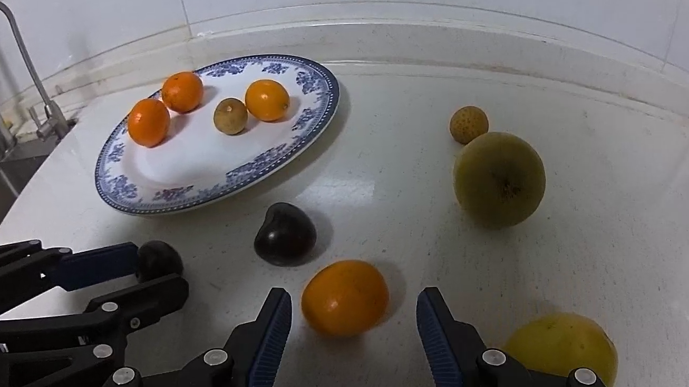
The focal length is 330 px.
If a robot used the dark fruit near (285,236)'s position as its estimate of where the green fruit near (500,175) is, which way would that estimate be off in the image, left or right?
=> left
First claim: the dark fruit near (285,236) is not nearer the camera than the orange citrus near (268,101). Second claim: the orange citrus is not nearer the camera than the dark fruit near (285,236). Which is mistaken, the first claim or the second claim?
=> the first claim
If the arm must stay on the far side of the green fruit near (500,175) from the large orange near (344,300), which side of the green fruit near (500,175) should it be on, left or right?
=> right
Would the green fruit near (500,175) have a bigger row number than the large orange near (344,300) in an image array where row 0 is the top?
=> no
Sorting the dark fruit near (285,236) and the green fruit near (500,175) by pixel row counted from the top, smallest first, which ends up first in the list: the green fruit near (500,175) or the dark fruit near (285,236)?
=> the green fruit
